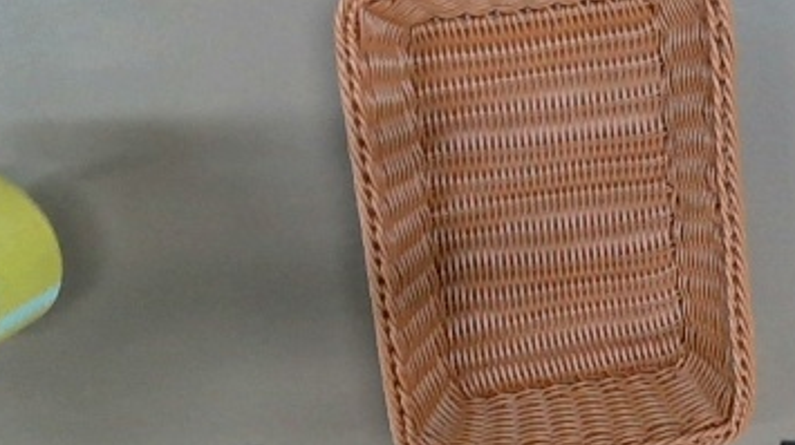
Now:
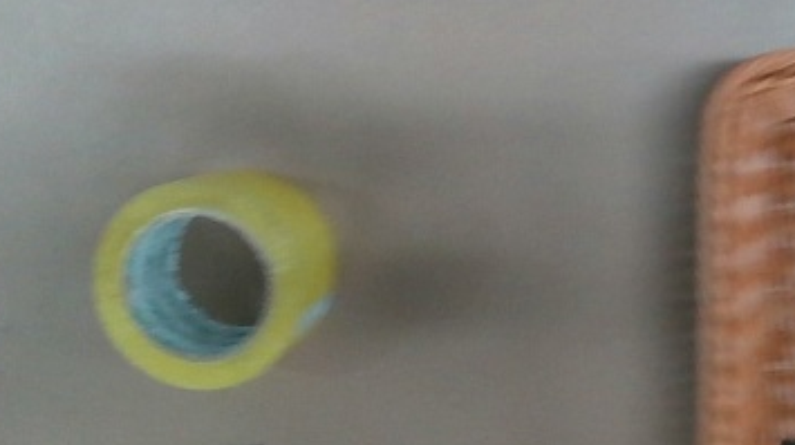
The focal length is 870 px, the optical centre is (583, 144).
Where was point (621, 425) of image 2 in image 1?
[325, 273]
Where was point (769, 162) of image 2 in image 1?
[399, 58]
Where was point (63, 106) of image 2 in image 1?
out of view
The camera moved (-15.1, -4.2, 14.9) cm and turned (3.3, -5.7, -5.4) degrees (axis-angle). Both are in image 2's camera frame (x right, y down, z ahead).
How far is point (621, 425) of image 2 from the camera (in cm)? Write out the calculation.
Same point in image 1: (325, 273)
Lens distortion: small
Without the rotation = (325, 273) rotated by (-3.3, 5.7, 5.4) degrees = (402, 300)
Parallax in x = 402 - 621 = -219 px
Pixels from centre = 402 - 583 = -181 px
Depth = (focal length · move right - pixels from centre · move ahead) / parallax = (870 · (-15.1) - (-181) · 14.9) / (-219) = (-13137 - (-2696.9)) / (-219) = -10440.1 / (-219) = 47.7 cm
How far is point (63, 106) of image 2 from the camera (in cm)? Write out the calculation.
Same point in image 1: out of view, so can't triangulate
Estimated depth ≈ 47.5 cm
